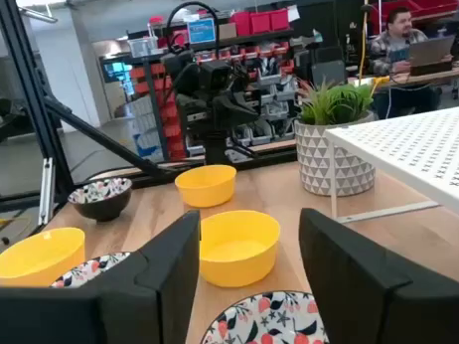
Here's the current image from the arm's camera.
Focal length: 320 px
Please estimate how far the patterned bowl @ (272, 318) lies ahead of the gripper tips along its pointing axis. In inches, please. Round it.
The axial distance from the jaws to the patterned bowl @ (272, 318) is 4 inches.
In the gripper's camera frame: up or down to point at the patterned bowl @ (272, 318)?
Pointing the TCP at the patterned bowl @ (272, 318) means moving it in the image down.
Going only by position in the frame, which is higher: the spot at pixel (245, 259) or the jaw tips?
In the frame, the jaw tips appear higher than the spot at pixel (245, 259).
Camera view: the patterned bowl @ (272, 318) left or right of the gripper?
Relative to the gripper, the patterned bowl @ (272, 318) is on the right.
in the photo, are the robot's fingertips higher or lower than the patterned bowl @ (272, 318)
The robot's fingertips are higher in the photo.
